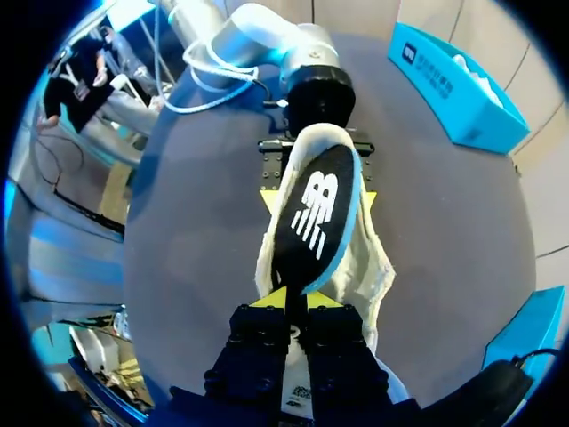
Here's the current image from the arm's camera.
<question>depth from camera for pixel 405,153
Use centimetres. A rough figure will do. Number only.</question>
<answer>25</answer>
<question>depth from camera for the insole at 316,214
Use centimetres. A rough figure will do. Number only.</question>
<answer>10</answer>
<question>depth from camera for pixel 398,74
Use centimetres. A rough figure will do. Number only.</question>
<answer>33</answer>
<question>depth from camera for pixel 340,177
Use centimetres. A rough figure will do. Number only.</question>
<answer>10</answer>
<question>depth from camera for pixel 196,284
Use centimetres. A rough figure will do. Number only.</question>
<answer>21</answer>
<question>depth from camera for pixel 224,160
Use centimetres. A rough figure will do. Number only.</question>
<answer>26</answer>
